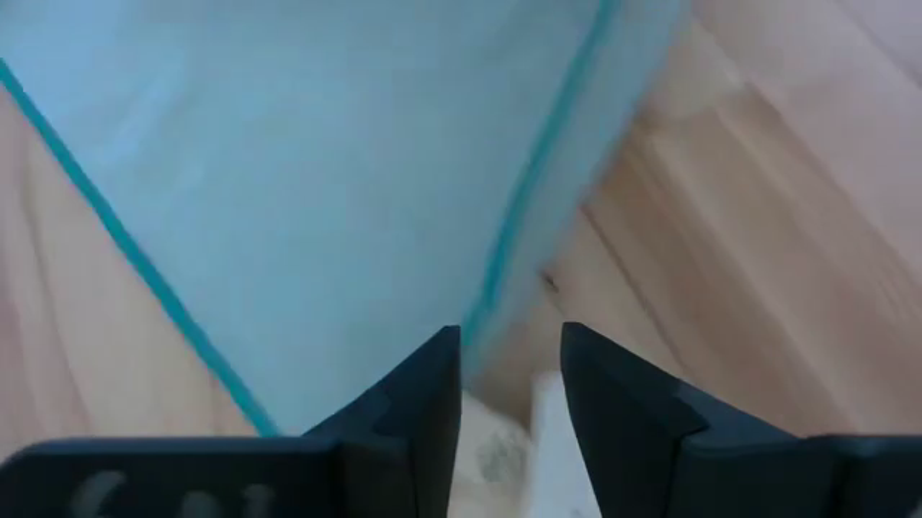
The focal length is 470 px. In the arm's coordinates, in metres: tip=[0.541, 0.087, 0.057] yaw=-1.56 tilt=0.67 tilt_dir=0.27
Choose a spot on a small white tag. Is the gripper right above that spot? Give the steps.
Small white tag: at (548, 430)
Going straight down, the gripper lands at: (527, 364)
Offset right in the picture ≈ 0.006 m
Offset up in the picture ≈ -0.021 m
Picture right, in the arm's axes = (cos(yaw), sin(yaw)) = (cos(-1.56), sin(-1.56)) = (0.011, -1.000)
Picture up, in the arm's axes = (-sin(yaw), cos(yaw)) = (1.000, 0.011)
Move = offset right × picture right + offset up × picture up = 0.006 × (0.011, -1.000) + (-0.021) × (1.000, 0.011) = (-0.021, -0.006) m
Goal = tip + move = (0.541, 0.087) + (-0.021, -0.006) = (0.520, 0.081) m
Length of the move = √((-0.021)² + (-0.006)²) = 0.022 m
Lined up (within 0.02 m)? 0.022 ≥ 0.02, so no
